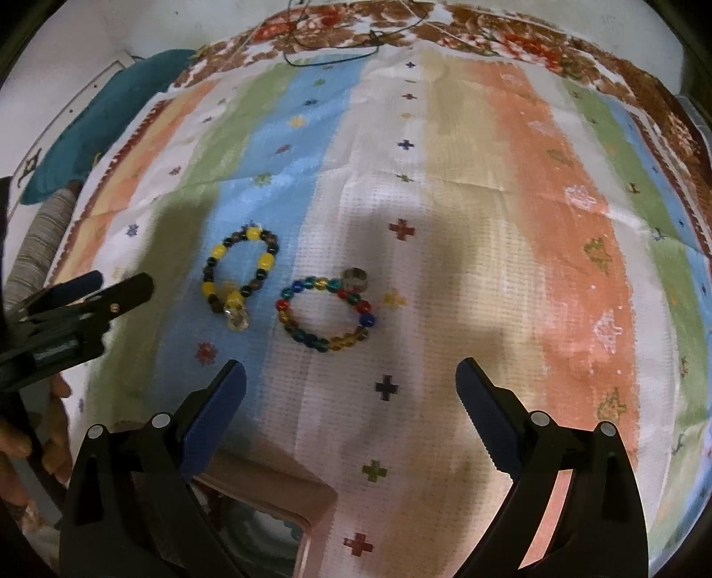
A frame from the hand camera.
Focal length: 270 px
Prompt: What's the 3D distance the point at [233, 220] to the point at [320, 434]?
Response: My estimate is 0.203 m.

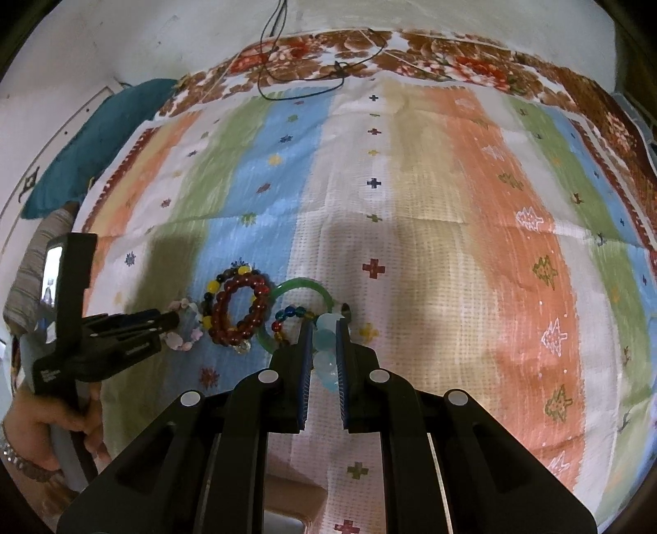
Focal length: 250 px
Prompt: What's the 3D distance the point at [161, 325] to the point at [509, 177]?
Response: My estimate is 0.438 m.

